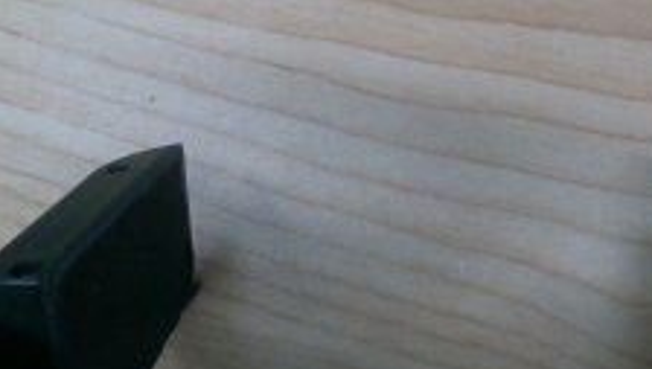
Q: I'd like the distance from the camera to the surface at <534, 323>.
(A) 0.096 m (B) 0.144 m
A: (A) 0.096 m
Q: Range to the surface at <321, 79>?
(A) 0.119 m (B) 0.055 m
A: (A) 0.119 m
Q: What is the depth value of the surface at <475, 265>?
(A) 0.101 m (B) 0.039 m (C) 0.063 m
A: (A) 0.101 m
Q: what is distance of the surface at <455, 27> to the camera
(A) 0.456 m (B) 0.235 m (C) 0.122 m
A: (C) 0.122 m
